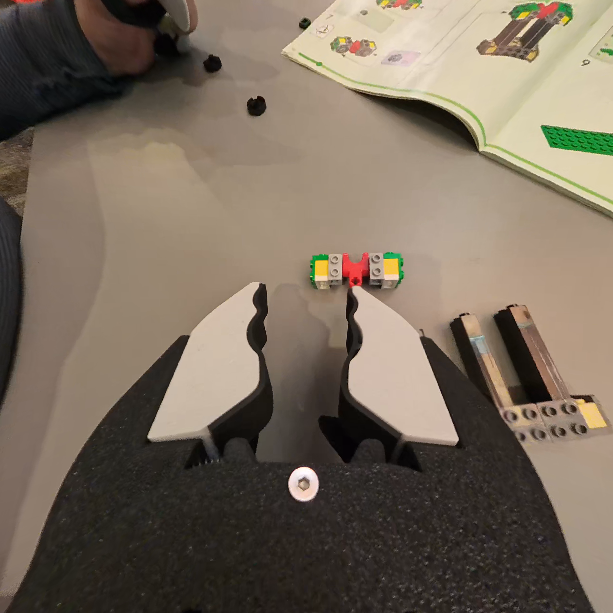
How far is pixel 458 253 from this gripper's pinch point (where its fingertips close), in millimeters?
98

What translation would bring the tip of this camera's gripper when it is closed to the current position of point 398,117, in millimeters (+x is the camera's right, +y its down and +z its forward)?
(69, -132, 49)

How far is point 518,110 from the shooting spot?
6.91 inches

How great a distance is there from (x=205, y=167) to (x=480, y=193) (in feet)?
0.669

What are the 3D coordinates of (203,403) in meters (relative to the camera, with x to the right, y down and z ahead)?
(-0.027, 0.026, 0.068)

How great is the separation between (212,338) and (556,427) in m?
0.147

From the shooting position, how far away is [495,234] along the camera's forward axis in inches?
6.26

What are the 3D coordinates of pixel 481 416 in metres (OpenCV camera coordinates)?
(0.045, 0.028, 0.066)

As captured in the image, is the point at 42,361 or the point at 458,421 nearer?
the point at 458,421

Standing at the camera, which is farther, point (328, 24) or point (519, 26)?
point (328, 24)

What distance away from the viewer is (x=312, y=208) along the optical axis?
0.184 metres

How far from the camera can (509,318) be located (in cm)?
13.3

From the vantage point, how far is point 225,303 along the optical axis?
108 mm

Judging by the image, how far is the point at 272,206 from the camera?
0.190 meters

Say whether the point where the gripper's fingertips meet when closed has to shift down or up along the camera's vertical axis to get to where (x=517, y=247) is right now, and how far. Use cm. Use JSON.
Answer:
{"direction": "up", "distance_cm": 2.6}

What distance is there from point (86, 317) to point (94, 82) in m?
0.214

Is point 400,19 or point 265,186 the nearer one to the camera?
point 265,186

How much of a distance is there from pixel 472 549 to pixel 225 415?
0.178ft

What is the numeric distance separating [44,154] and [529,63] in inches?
15.84

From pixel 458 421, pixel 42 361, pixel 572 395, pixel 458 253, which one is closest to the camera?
pixel 458 421

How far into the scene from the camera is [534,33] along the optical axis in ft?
0.563

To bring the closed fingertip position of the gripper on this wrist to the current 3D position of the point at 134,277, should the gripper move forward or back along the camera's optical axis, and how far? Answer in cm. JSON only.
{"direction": "forward", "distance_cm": 4.9}

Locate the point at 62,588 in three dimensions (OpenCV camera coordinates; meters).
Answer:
(-0.036, 0.042, 0.038)

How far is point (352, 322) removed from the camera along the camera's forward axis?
10.2cm

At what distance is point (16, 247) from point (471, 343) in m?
0.343

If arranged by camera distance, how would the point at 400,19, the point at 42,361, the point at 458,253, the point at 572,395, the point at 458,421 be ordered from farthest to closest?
the point at 400,19 → the point at 42,361 → the point at 458,253 → the point at 572,395 → the point at 458,421

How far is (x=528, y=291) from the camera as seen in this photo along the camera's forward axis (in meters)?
0.147
